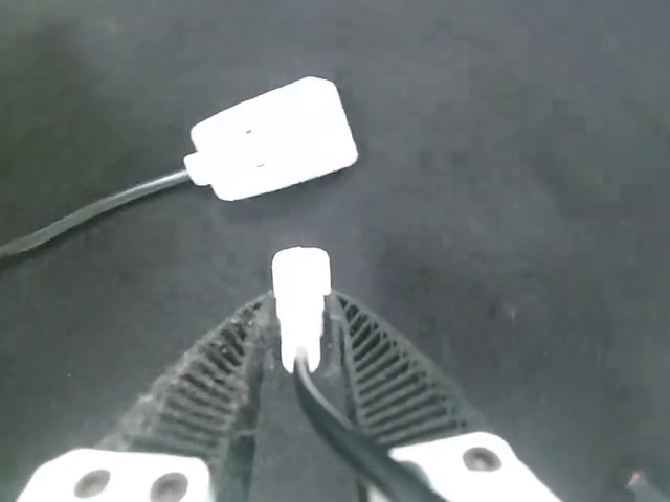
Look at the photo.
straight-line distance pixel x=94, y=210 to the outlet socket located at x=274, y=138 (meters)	0.076
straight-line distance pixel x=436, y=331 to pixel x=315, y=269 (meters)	0.089
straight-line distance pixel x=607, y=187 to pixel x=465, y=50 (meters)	0.080
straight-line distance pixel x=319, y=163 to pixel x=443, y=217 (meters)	0.056
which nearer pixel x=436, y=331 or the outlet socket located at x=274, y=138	outlet socket located at x=274, y=138
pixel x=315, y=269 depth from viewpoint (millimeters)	129
